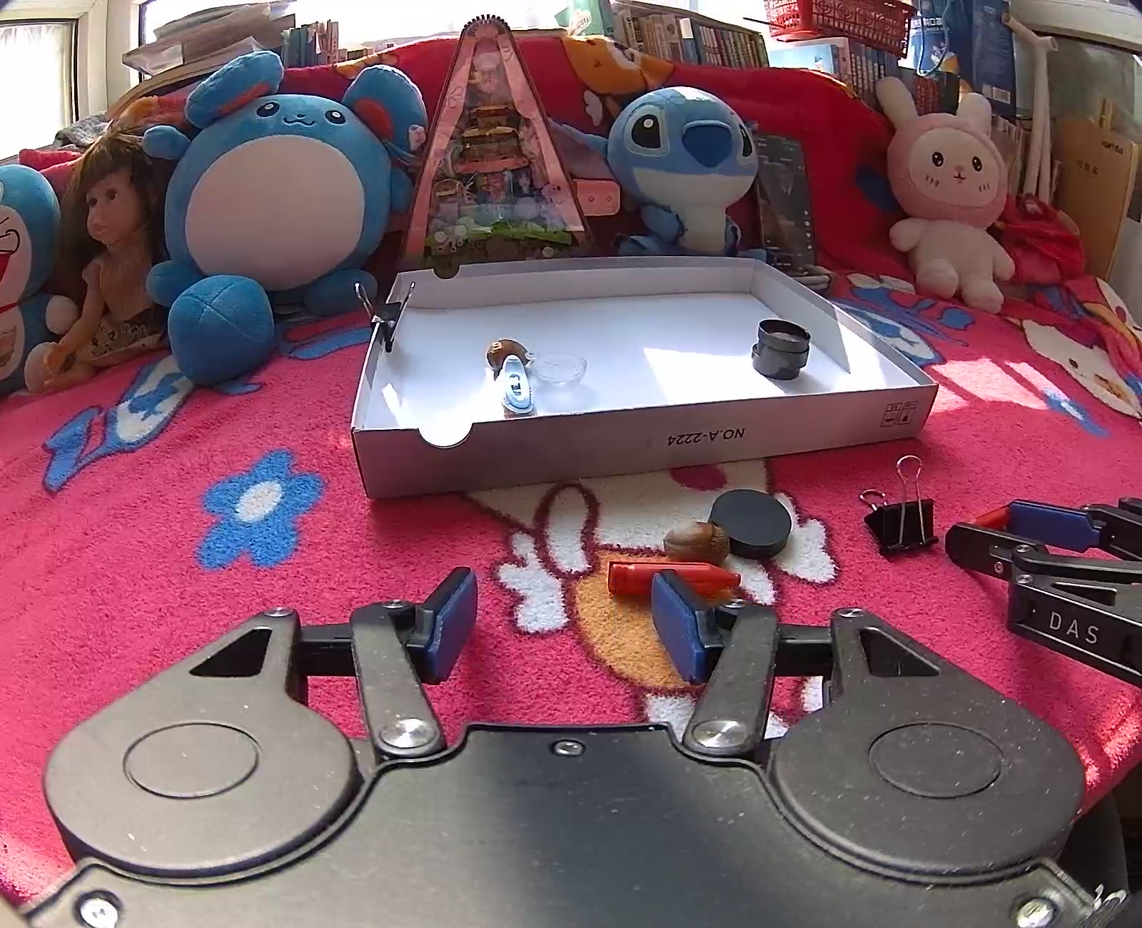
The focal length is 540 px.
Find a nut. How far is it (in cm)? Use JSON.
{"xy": [696, 540], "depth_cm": 18.1}
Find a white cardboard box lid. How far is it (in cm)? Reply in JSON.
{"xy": [642, 440], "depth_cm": 22.1}
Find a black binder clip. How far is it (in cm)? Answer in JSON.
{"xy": [387, 314], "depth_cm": 29.6}
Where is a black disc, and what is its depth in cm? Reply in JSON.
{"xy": [752, 525], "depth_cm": 19.7}
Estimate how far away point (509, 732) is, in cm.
6.1
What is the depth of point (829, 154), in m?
0.506
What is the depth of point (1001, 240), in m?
0.497
